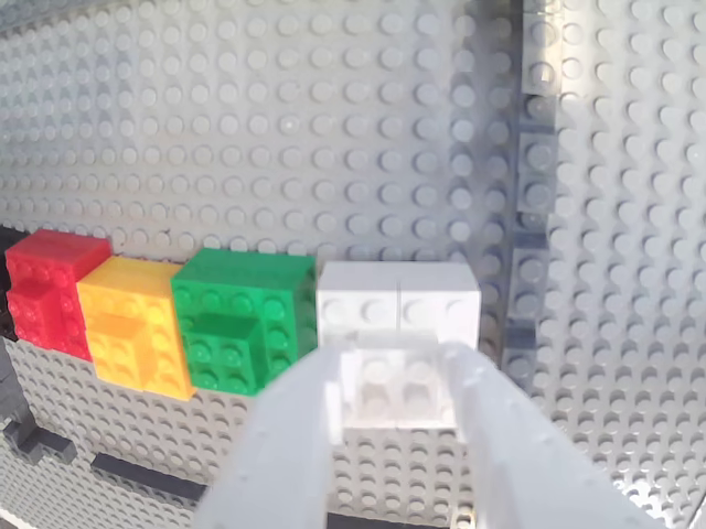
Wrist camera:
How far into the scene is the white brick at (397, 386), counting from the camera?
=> ~0.115m.
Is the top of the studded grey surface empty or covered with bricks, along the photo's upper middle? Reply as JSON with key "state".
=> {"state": "empty"}
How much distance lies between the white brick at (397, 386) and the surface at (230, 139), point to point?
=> ~0.076m.
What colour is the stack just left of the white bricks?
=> Green
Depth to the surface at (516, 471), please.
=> ~0.076m.
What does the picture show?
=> A pale gripper reaches over a studded grey building surface with a row of colourful toy brick stacks on it.
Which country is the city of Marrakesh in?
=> Marrakesh is in Morocco.
